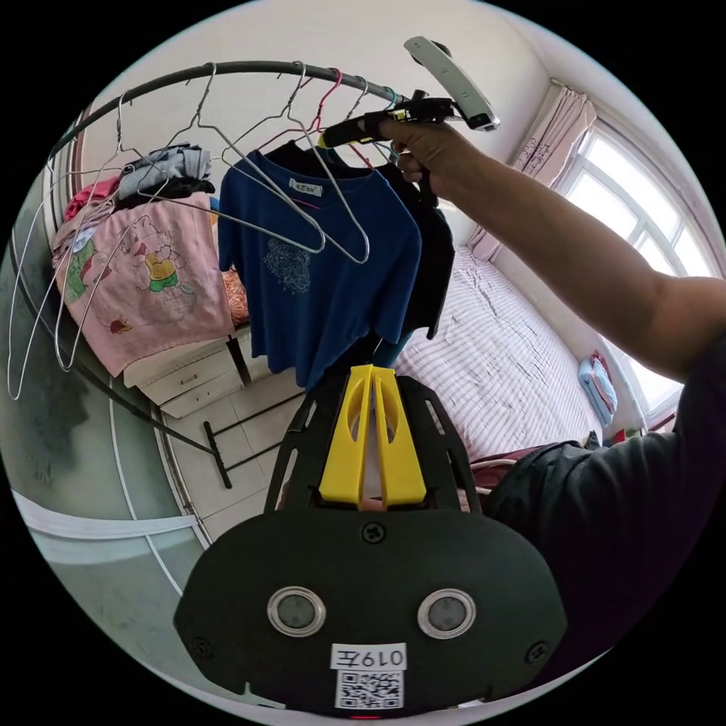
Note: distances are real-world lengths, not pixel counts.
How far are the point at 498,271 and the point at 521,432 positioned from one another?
2.55 m

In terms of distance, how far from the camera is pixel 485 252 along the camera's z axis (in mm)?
2563

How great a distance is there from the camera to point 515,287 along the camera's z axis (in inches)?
99.90

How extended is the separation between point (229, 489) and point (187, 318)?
1.30 metres

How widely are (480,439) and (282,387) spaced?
1648 millimetres

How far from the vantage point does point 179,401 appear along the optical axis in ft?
4.29

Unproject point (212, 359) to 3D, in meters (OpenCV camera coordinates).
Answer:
(-1.075, -0.057, 1.251)

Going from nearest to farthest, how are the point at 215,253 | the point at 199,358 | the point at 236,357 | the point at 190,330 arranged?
the point at 215,253 < the point at 190,330 < the point at 199,358 < the point at 236,357

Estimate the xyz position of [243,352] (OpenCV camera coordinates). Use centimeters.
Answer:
(-90.1, -11.4, 138.8)

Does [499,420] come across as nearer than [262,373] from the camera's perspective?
Yes

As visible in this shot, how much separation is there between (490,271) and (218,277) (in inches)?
121.17

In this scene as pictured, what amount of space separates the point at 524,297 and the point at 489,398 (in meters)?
2.20

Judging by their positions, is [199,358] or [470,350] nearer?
[199,358]

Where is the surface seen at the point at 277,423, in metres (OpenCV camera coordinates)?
(-0.773, 0.471, 1.690)

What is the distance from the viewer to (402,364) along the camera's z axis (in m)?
1.24

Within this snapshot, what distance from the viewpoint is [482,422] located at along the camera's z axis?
117.9 centimetres

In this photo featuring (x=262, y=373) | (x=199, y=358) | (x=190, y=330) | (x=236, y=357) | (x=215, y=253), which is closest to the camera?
(x=215, y=253)

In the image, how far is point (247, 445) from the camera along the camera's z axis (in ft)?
5.06

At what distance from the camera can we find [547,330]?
2.17 meters

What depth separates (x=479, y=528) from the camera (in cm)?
4.5

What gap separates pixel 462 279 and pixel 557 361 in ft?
4.84

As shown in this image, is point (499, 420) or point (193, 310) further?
point (499, 420)

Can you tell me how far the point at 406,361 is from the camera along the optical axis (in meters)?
1.25
